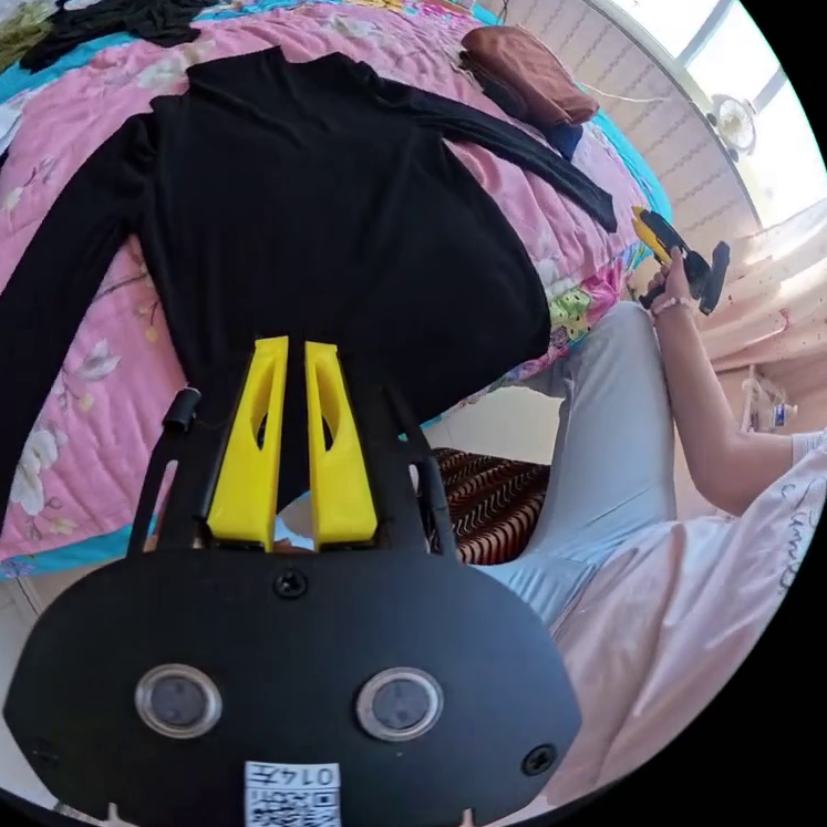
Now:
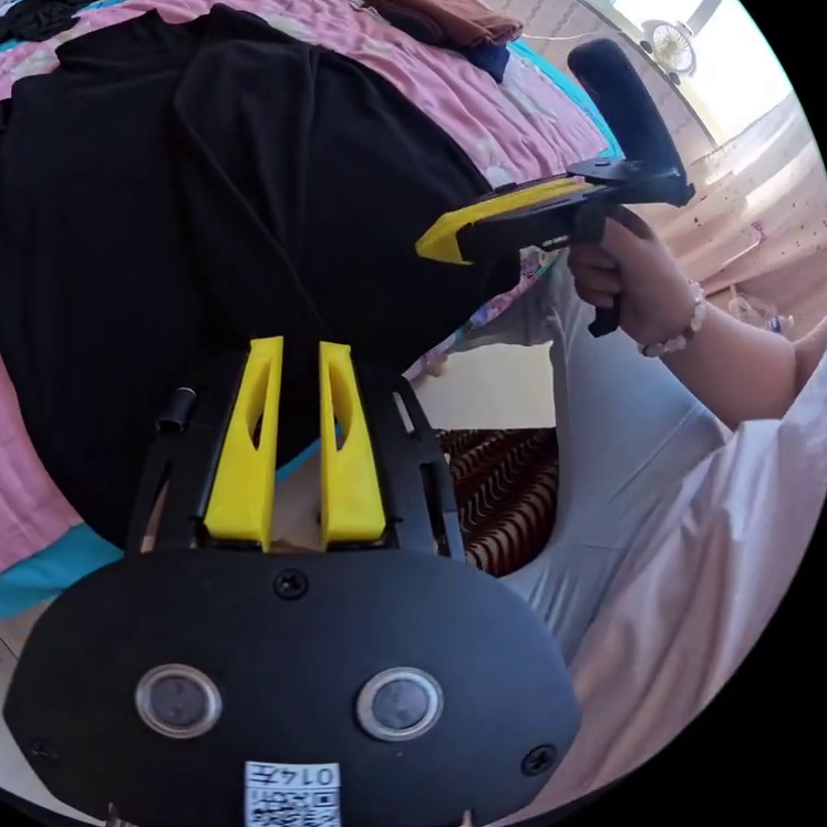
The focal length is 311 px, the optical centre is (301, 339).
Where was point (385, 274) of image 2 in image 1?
[451, 343]
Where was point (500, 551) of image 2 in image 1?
[482, 552]
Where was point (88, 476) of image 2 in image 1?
hidden
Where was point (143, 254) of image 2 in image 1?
[294, 305]
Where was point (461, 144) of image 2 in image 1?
[523, 240]
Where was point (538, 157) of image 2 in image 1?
[585, 247]
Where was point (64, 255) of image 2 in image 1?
[230, 292]
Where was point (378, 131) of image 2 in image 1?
[464, 225]
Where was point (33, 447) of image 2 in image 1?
hidden
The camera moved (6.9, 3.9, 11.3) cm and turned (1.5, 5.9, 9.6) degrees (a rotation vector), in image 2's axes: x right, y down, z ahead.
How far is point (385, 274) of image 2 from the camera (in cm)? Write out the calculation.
Same point in image 1: (451, 343)
Lens distortion: too large to triangulate
Depth by eye ≈ 23.8 cm
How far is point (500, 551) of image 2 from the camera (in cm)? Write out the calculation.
Same point in image 1: (482, 552)
Lens distortion: too large to triangulate
Depth by eye ≈ 23.0 cm
